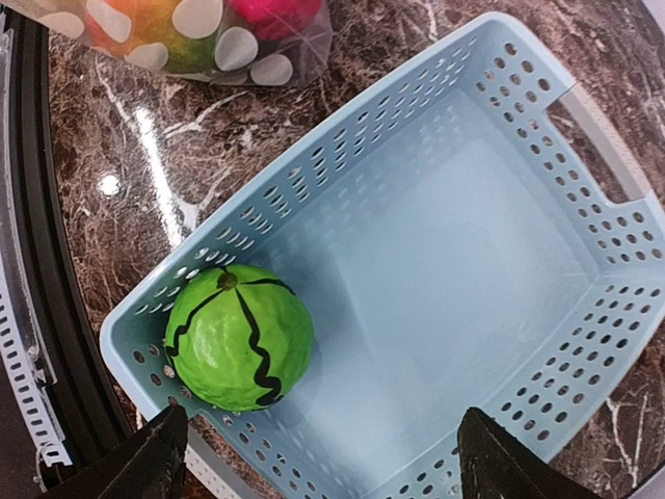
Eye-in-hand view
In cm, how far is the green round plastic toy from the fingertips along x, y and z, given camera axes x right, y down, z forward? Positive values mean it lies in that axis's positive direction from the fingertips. (-3.7, -1.2, 5.8)
